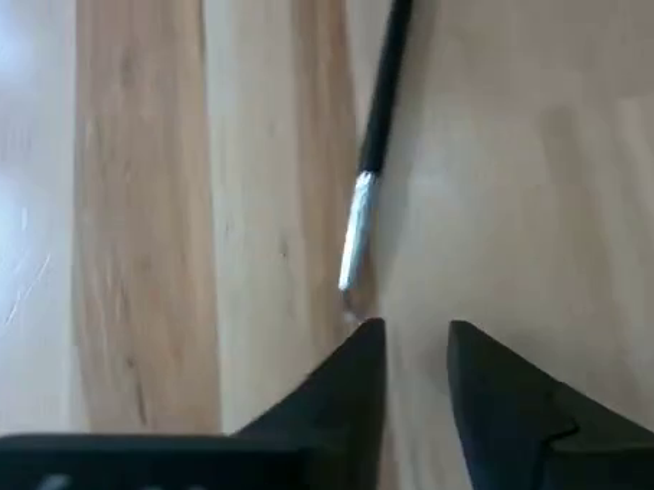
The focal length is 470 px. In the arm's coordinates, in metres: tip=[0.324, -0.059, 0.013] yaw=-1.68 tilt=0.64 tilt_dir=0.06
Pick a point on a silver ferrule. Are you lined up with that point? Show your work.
Silver ferrule: at (368, 180)
Where the gripper would land, going straight down: (426, 349)
Error right in the picture ~ -0.015 m
Error up in the picture ~ 0.045 m
Picture right, in the arm's axes = (cos(yaw), sin(yaw)) = (cos(-1.68), sin(-1.68)) = (-0.109, -0.994)
Picture up, in the arm's axes = (-sin(yaw), cos(yaw)) = (0.994, -0.109)
Move = error right * picture right + error up * picture up = -0.015 * (-0.109, -0.994) + 0.045 * (0.994, -0.109) = (0.046, 0.010) m
Target = tip + move = (0.324, -0.059) + (0.046, 0.010) = (0.370, -0.049) m
Length of the move = sqrt(0.046**2 + 0.010**2) = 0.047 m
Lined up (within 0.02 m)? 0.047 >= 0.02, so no
